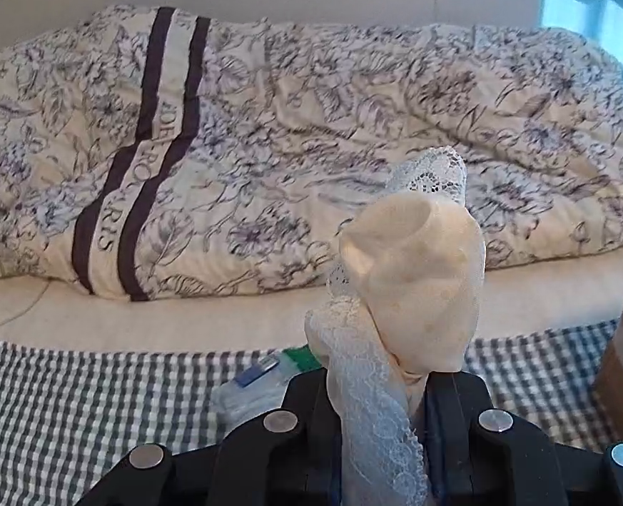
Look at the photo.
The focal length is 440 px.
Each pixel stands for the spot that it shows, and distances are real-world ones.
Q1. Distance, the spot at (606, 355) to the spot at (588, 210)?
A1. 10.1 in

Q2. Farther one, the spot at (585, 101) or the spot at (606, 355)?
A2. The spot at (585, 101)

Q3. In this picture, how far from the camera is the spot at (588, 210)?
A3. 20.9 in

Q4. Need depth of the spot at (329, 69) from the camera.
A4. 31.5 in

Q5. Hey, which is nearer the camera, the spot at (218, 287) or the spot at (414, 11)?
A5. The spot at (218, 287)

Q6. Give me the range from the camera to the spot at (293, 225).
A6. 23.4 in

